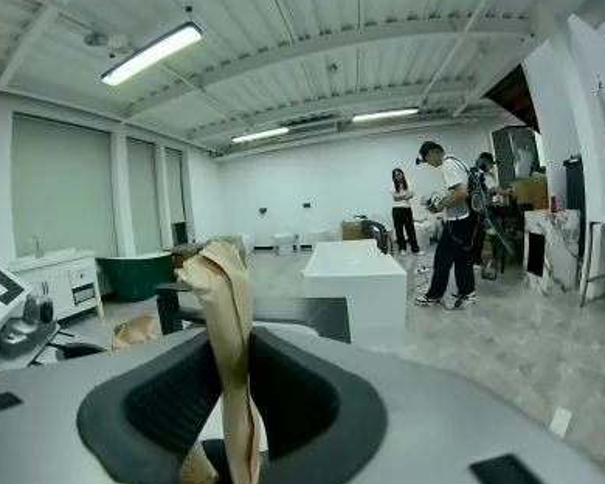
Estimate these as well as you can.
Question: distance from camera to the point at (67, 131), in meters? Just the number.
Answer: 2.1

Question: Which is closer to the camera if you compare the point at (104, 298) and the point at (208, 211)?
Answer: point at (104, 298)

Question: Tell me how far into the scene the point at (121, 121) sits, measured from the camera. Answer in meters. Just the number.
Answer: 2.8

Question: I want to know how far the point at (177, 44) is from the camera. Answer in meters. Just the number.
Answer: 1.4

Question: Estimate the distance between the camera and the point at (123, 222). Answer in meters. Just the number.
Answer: 3.1

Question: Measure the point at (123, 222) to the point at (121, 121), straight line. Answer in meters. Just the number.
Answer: 1.7

